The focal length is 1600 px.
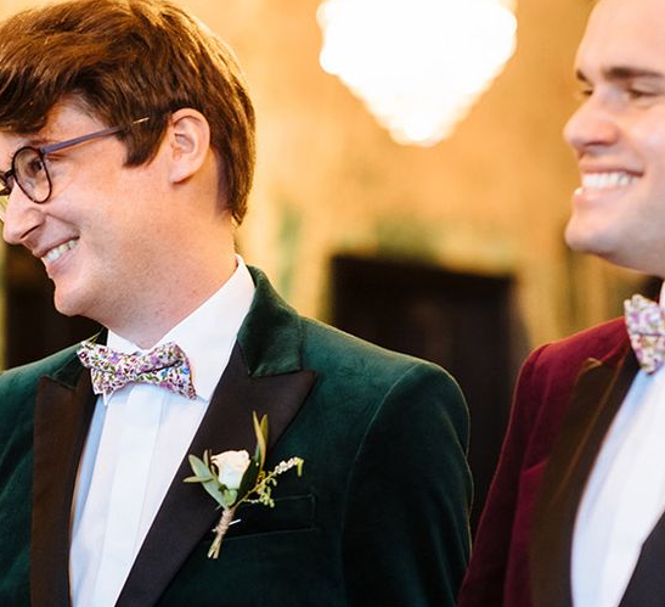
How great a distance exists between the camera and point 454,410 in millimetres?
2706

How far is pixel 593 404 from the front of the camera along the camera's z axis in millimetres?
2158

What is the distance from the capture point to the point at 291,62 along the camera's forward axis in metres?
9.07

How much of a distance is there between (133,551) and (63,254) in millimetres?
537

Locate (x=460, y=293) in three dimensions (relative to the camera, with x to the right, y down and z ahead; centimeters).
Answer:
(84, -6, 1058)

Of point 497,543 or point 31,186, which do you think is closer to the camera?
point 497,543

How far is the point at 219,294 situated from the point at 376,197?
6.89m

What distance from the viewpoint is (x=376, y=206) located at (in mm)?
9721

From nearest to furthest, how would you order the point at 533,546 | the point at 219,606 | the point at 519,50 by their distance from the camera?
the point at 533,546 → the point at 219,606 → the point at 519,50

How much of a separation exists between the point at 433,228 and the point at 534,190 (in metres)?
1.15

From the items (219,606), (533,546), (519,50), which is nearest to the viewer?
(533,546)

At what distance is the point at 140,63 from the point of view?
290 centimetres

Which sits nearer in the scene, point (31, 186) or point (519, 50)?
point (31, 186)

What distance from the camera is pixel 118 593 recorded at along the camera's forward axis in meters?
2.63

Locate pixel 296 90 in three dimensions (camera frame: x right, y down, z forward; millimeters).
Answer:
(-208, -1210, 9118)

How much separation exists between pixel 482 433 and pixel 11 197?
7.99 meters

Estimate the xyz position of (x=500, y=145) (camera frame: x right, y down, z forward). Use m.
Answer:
(1.12, -1.06, 10.71)

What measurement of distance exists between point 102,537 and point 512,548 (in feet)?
2.86

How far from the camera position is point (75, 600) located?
2670 millimetres

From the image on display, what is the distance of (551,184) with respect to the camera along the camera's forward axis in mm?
11128

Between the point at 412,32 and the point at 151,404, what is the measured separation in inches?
230

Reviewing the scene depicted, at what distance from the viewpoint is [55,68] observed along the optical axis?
2806 millimetres

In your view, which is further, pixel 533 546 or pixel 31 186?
pixel 31 186
